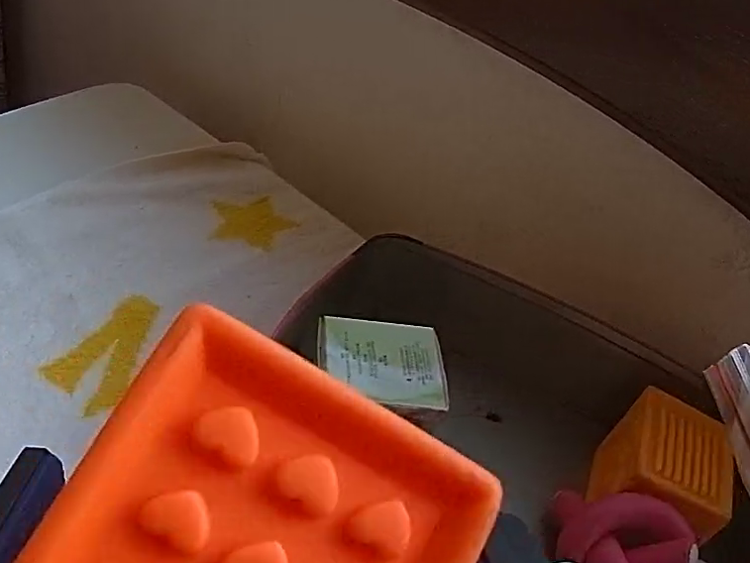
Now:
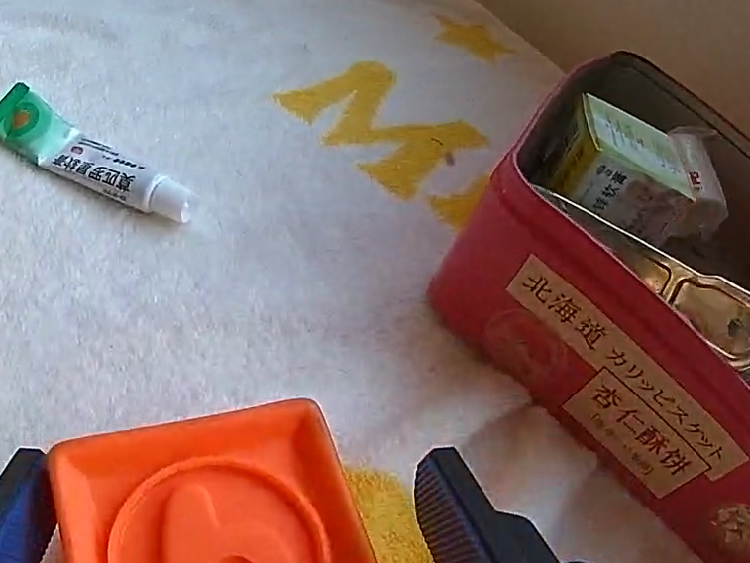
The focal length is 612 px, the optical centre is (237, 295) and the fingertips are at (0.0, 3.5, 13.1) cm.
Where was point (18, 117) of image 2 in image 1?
out of view
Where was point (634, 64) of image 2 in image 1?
[395, 243]
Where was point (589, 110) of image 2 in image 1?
[325, 339]
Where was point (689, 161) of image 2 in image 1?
[440, 362]
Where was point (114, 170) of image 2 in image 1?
out of view
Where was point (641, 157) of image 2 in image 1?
[379, 381]
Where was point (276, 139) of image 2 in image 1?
[40, 422]
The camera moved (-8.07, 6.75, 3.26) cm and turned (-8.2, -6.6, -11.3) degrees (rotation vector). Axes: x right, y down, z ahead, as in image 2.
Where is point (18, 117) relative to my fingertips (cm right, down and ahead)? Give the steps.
Same point in image 1: out of view, so can't triangulate
Estimated depth ~ 22.3 cm
Right of the camera ~ -8.6 cm
Down from the camera ~ -7.0 cm
From the fingertips = (right, down, depth) - fingertips = (-8.6, -7.0, 22.3) - (0.0, 3.5, 13.1) = (-8.6, -10.5, 9.2) cm
Would the fingertips close on that exact spot? no
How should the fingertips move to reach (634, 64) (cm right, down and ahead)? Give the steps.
Same point in image 1: (395, 243)
Lens distortion: too large to triangulate
Estimated depth ~ 23.7 cm
Right of the camera ~ 19.4 cm
Down from the camera ~ -11.3 cm
From the fingertips = (right, down, depth) - fingertips = (19.4, -11.3, 23.7) - (0.0, 3.5, 13.1) = (19.4, -14.8, 10.6) cm
Would the fingertips close on that exact spot? no
